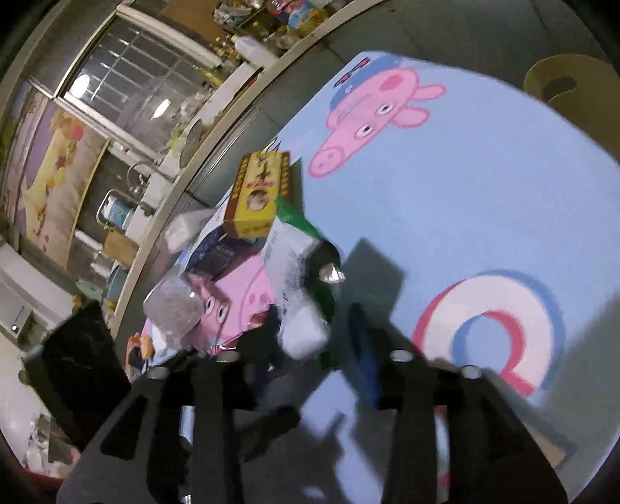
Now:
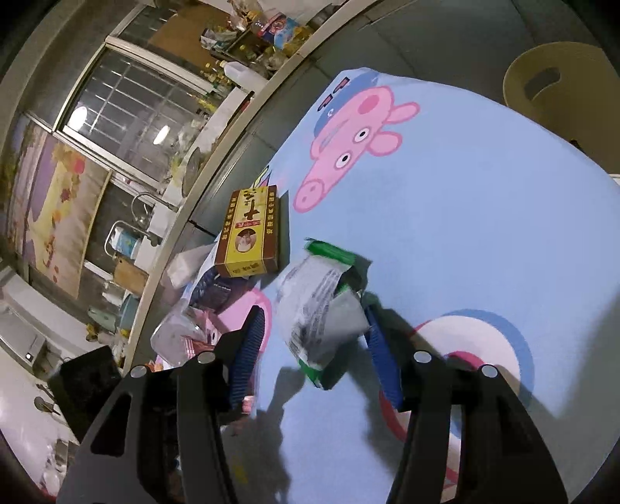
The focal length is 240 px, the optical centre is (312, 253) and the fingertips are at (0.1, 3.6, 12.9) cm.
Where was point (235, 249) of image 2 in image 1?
[247, 207]
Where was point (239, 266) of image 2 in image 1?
[250, 225]
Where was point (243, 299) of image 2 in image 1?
[245, 265]
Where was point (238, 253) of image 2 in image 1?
[250, 211]
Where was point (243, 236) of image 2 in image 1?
[256, 195]
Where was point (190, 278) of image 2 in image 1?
[189, 242]
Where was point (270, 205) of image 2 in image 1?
[284, 169]
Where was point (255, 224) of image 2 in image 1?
[267, 185]
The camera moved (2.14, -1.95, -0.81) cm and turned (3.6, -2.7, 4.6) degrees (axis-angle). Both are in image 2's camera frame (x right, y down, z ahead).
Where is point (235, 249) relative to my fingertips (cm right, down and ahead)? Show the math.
In image 1: (247, 207)
Lens distortion: small
Without the rotation = (247, 207) rotated by (-3.6, 2.7, -4.6) degrees = (257, 228)
Parallax in x = 257 − 235 = 22 px
Pixels from centre = 257 − 312 = -55 px
Depth = (focal length × move right − pixels from centre × move ahead) / parallax = (240 × 2.14 − (-55) × (-0.81)) / 22 = (513.6 − 44.55) / 22 = 469.05 / 22 = 21.3 cm
Right of the camera ≈ -7.1 cm
Down from the camera ≈ -0.4 cm
From the fingertips = (right, down, depth) − fingertips = (-7.1, -0.4, 21.3) − (0.1, 3.6, 12.9) = (-7.2, -4.0, 8.4) cm
Between the fingers? no
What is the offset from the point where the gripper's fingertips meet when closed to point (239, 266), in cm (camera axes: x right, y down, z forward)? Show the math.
In image 1: (250, 225)
Lens distortion: small
Without the rotation = (250, 225) rotated by (-3.6, 2.7, -4.6) degrees = (261, 245)
Parallax in x = 261 − 239 = 22 px
Pixels from centre = 261 − 312 = -51 px
Depth = (focal length × move right − pixels from centre × move ahead) / parallax = (240 × 2.14 − (-51) × (-0.81)) / 22 = (513.6 − 41.31) / 22 = 472.29 / 22 = 21.5 cm
Right of the camera ≈ -6.7 cm
Down from the camera ≈ 1.2 cm
From the fingertips = (right, down, depth) − fingertips = (-6.7, 1.2, 21.5) − (0.1, 3.6, 12.9) = (-6.8, -2.4, 8.6) cm
Between the fingers? no
